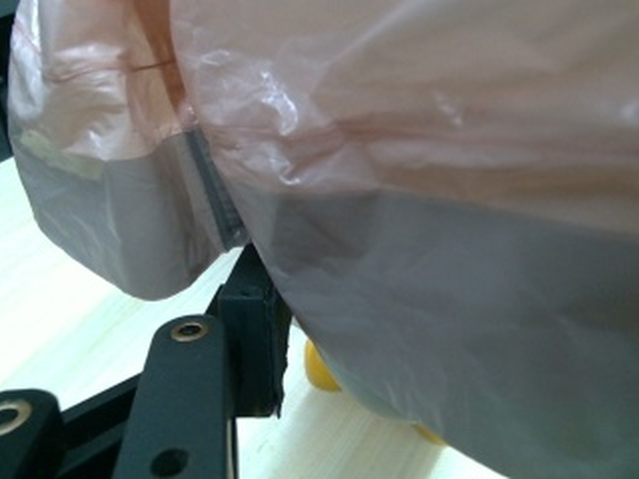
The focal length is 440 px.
Q: Of the two, pixel x=56, y=20 and pixel x=82, y=356, which is closest to the camera?
A. pixel x=56, y=20 B. pixel x=82, y=356
A: A
Q: Next: pixel x=344, y=348 or pixel x=18, y=354, which is closer to the camera?
A. pixel x=18, y=354 B. pixel x=344, y=348
A: B
Q: Please report the distance between the lens and pixel x=110, y=348.
A. 14.3 centimeters B. 6.7 centimeters C. 30.5 centimeters
A: C
Q: i need the depth for pixel x=102, y=348
A. 14.4 centimeters B. 136.9 centimeters C. 30.6 centimeters D. 64.7 centimeters
A: C
Q: Give me the depth of pixel x=208, y=426.
A. 5.7 centimeters B. 2.9 centimeters
A: A
